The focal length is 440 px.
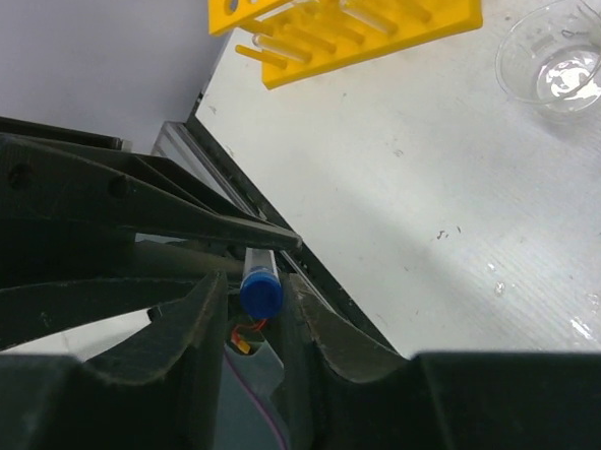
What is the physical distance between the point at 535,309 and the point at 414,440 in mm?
355

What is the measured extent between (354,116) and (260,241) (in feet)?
0.971

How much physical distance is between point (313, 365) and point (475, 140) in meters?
0.339

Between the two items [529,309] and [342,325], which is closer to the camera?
[342,325]

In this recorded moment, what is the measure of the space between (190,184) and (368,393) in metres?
0.170

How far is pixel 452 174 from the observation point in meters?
0.380

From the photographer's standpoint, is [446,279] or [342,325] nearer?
[342,325]

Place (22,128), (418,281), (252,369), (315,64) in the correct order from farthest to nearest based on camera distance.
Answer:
(252,369) > (315,64) > (418,281) > (22,128)

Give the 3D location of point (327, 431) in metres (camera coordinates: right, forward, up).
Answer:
(0.003, 0.057, -0.027)

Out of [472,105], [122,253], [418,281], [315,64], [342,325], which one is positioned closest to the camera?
[342,325]

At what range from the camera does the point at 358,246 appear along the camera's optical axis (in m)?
0.442

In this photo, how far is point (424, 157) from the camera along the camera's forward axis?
0.396 m

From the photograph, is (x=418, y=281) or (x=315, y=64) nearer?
(x=418, y=281)

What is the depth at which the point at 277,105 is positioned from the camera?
19.98 inches

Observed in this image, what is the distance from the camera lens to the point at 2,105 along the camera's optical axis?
0.481 metres

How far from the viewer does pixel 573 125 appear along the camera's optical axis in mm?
325

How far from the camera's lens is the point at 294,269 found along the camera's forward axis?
502 mm

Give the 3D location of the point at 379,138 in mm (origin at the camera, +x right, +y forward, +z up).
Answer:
(74, 424, 81)

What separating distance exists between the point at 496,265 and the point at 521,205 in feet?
0.163

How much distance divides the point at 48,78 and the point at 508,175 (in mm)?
499

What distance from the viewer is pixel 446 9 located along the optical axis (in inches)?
14.43

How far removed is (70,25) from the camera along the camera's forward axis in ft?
1.554

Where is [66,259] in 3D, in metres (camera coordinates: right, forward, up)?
(-0.084, 0.151, -0.012)
